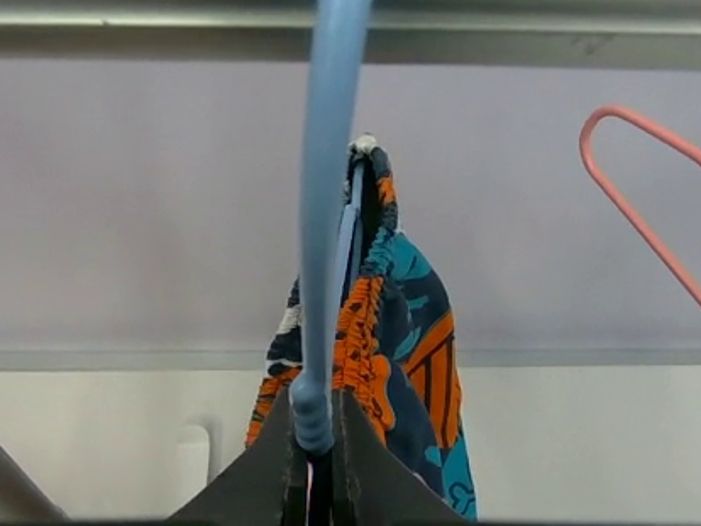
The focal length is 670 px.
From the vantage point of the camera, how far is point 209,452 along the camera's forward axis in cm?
56.1

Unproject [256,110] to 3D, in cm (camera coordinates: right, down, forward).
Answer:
(-5.9, -9.4, 42.0)

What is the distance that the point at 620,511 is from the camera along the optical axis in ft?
1.79

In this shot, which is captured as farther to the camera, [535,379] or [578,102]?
[535,379]

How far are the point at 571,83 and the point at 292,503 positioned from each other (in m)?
0.38

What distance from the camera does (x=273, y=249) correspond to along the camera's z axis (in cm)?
52.6

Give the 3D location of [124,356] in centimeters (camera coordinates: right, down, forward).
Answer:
(-22.1, 9.1, 63.3)

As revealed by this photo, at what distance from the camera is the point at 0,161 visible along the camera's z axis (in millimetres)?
445

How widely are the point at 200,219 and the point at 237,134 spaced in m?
0.09

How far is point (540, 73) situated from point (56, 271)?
397 millimetres

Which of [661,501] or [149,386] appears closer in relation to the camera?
[661,501]

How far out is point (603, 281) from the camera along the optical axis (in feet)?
1.87

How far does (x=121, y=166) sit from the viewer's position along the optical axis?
453 millimetres

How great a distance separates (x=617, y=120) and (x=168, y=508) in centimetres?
44.9

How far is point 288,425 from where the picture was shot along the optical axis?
4.55 inches

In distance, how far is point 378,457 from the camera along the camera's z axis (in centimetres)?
10.0

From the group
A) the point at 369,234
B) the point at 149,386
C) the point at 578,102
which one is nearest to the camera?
the point at 369,234
